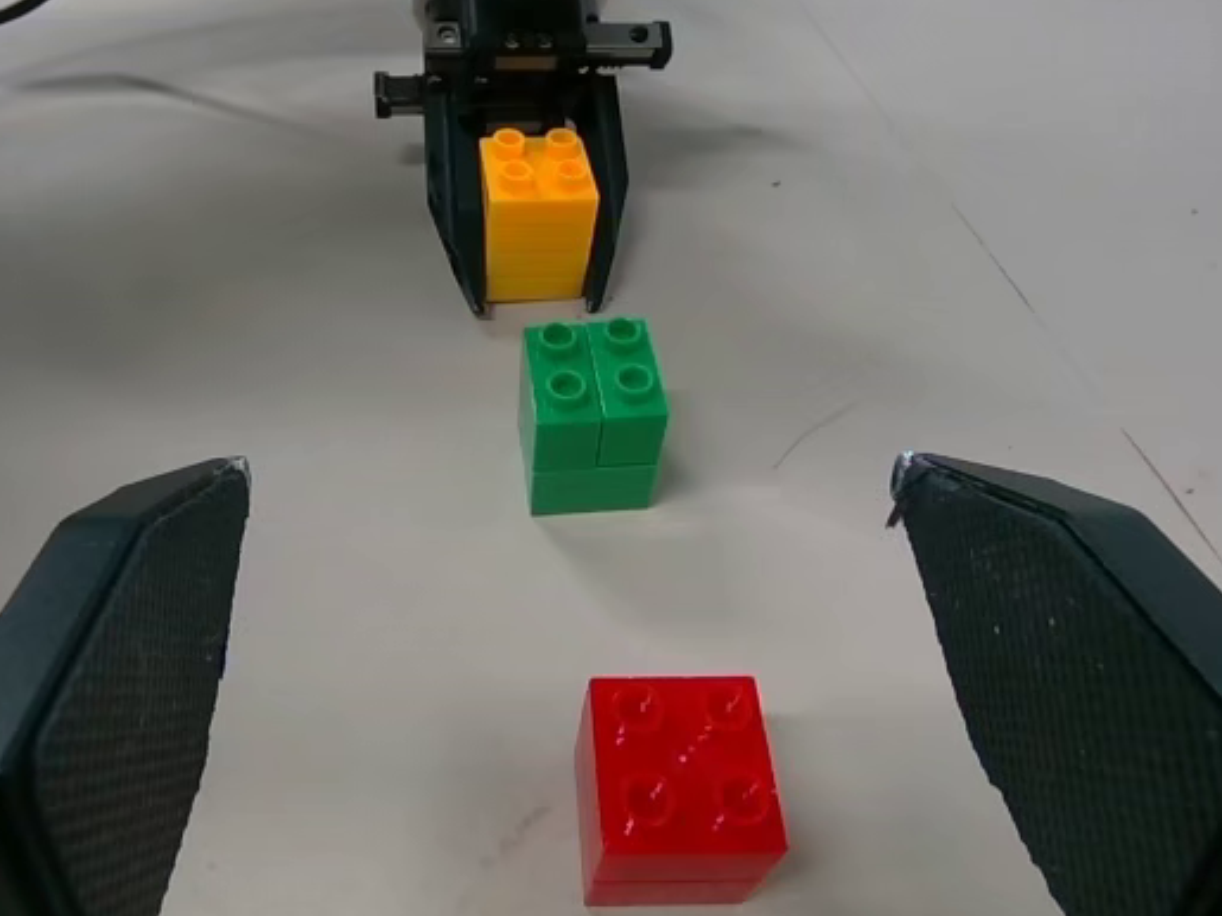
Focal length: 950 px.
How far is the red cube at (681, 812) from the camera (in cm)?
16.7
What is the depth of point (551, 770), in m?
0.190
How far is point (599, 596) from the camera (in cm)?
21.6
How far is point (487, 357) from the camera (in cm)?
26.5
